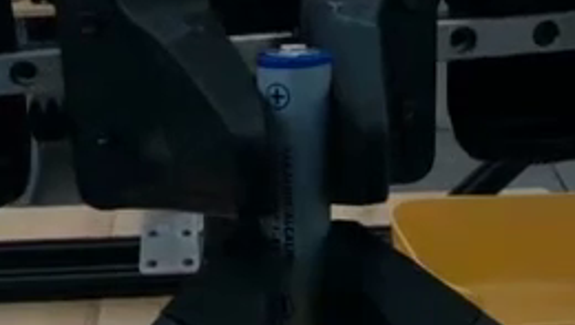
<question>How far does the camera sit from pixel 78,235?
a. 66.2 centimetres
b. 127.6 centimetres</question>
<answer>a</answer>
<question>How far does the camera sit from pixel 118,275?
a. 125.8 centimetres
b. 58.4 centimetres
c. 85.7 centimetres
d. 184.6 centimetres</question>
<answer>b</answer>
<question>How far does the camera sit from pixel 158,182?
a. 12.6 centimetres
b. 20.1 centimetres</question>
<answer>a</answer>
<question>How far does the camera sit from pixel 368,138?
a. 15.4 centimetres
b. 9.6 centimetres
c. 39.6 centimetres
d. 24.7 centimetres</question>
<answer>b</answer>
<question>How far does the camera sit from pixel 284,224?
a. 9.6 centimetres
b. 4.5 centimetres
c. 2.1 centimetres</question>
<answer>a</answer>
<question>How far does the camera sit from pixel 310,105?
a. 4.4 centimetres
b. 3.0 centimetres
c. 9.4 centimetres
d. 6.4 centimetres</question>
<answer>c</answer>
